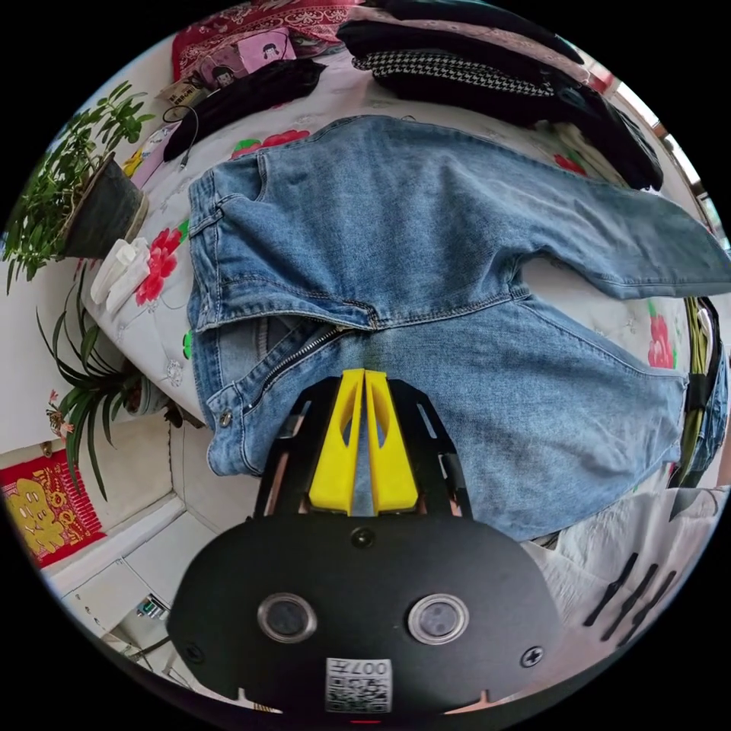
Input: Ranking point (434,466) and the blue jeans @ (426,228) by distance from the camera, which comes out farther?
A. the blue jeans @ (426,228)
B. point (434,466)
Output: A
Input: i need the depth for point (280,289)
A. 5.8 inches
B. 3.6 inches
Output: A
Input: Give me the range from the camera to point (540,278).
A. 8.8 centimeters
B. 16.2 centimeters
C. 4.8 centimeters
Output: B
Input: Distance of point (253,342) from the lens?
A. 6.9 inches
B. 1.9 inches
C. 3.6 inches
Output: A
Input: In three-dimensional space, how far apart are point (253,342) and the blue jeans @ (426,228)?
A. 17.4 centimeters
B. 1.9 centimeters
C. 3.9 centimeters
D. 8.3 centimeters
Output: A
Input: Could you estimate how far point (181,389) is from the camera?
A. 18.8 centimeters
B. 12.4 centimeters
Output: A
